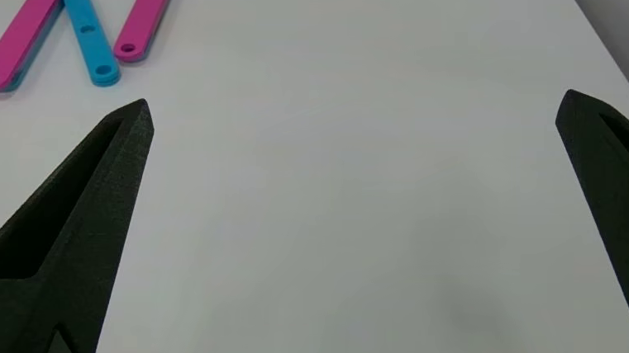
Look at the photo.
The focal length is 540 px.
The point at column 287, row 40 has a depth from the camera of 389 mm.
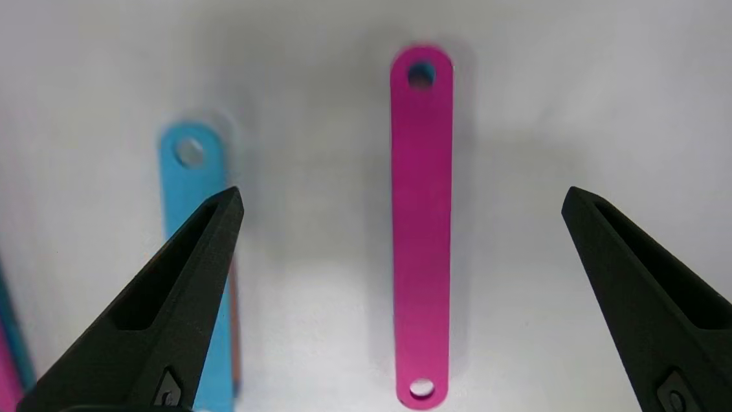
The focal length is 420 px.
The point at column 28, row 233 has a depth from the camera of 151 mm.
